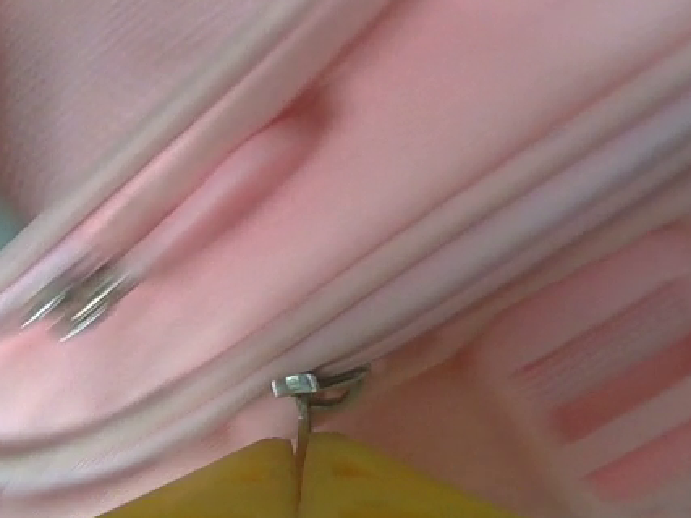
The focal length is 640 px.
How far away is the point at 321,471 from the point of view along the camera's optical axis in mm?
80

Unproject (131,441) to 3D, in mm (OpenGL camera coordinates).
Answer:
(-39, -33, -115)

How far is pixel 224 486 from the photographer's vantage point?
7.5 centimetres

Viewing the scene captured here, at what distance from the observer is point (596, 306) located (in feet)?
0.355

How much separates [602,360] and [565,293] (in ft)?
0.040

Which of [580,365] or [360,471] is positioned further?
[580,365]

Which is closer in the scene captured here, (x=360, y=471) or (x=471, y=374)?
(x=360, y=471)

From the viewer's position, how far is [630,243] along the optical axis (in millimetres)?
107

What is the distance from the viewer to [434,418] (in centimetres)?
11.5

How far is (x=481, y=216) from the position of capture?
3.94 inches

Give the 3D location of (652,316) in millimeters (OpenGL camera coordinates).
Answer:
(49, -9, -106)

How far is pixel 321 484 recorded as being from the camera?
2.99 inches

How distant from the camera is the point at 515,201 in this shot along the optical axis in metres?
0.099

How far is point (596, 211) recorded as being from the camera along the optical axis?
10.1 centimetres

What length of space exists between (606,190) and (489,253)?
0.063ft

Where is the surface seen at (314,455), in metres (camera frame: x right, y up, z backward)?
(-0.004, -0.026, -0.084)

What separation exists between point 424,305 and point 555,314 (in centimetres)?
2.3

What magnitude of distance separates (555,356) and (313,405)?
41mm

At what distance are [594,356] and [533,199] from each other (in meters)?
0.029

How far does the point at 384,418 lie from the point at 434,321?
0.021 m
